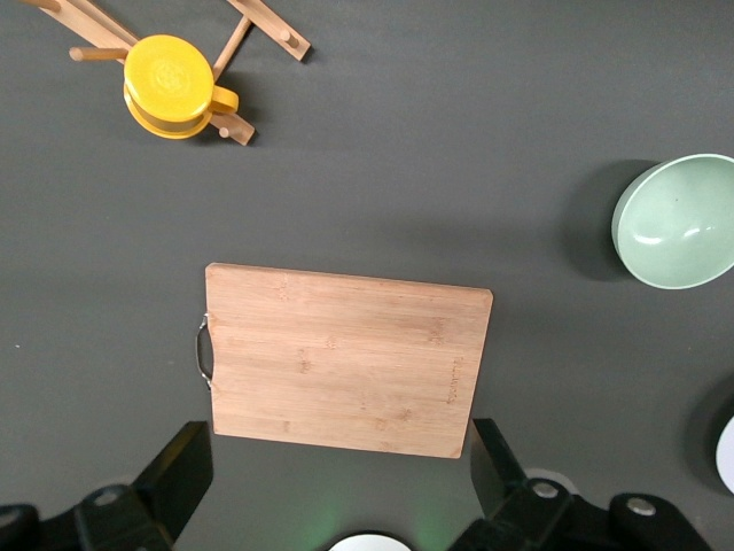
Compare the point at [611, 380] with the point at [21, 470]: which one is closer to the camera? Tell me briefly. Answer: The point at [611, 380] is closest.
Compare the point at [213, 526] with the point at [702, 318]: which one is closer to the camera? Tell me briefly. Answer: The point at [702, 318] is closest.
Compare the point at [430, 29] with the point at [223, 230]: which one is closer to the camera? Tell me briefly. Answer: The point at [430, 29] is closest.
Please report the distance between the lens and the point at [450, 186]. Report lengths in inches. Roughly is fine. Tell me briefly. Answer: Depth: 19 inches.
